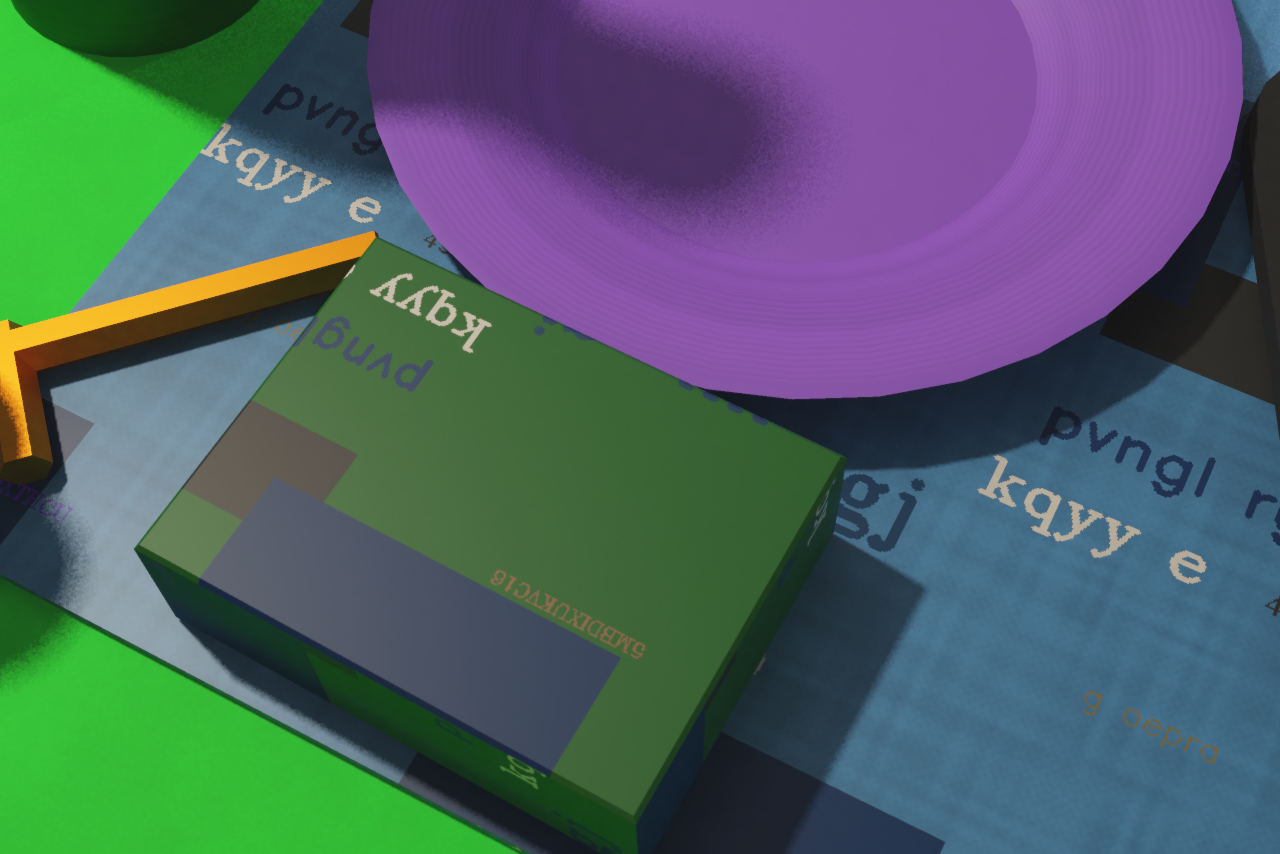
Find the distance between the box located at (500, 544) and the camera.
26.8 cm

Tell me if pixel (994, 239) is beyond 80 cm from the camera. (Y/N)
N

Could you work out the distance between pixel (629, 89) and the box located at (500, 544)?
11.4 cm

